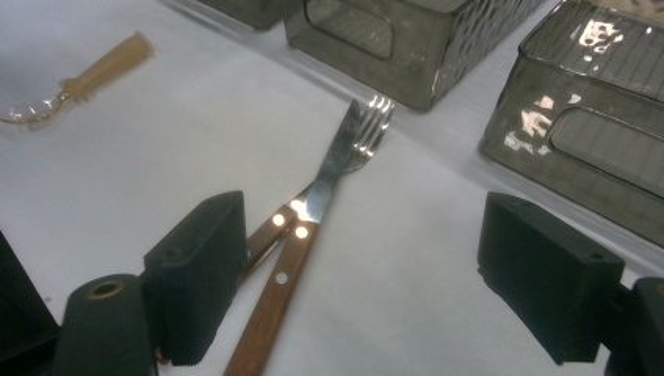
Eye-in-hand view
Q: Compute the depth of the wooden-handled knife seen at x=303, y=235 in camera coordinates. In cm, please.
A: 19 centimetres
Q: what is distance of pixel x=609, y=263 to the camera
In cm, please.
A: 6 centimetres
Q: Which is closer: pixel x=307, y=334, pixel x=450, y=199?
A: pixel x=307, y=334
Q: Roughly how far is the wooden-handled knife seen at x=303, y=235 from pixel x=169, y=126 in the actual scene? In cm, please.
A: 14 centimetres
